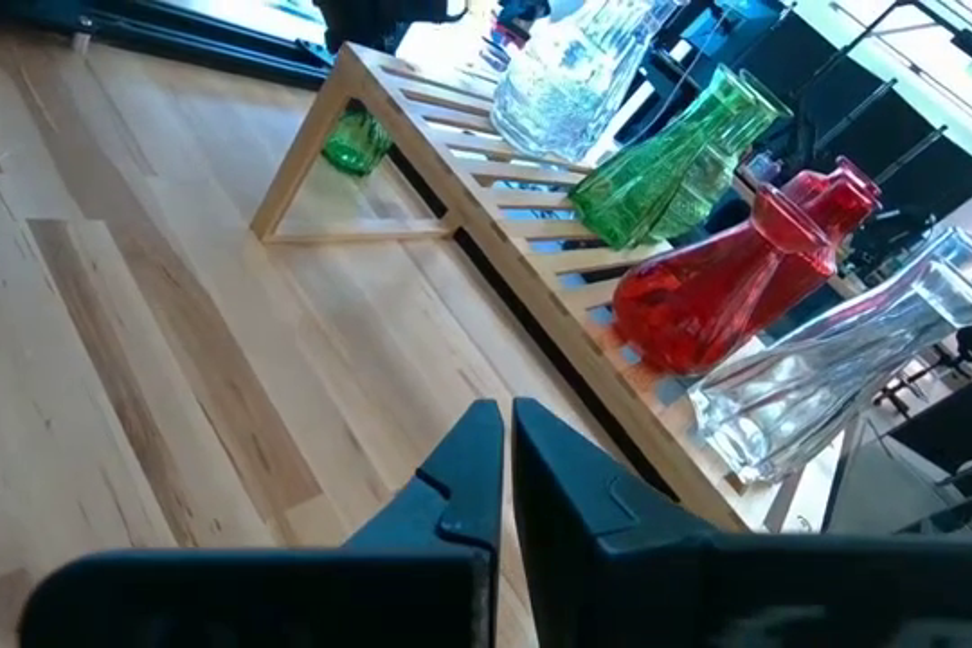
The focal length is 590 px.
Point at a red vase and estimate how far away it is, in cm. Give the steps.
Location: (688, 296)
Endpoints: (633, 346), (807, 216)
Size in the image = √((807 - 633)² + (346 - 216)²) = 217 px
True size ≈ 10.4 cm
Depth = focal length · true size / size in the image = 590 · 10.4 / 217 = 28.3 cm
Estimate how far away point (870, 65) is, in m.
3.31
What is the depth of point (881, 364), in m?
0.27
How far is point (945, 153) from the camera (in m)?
3.27
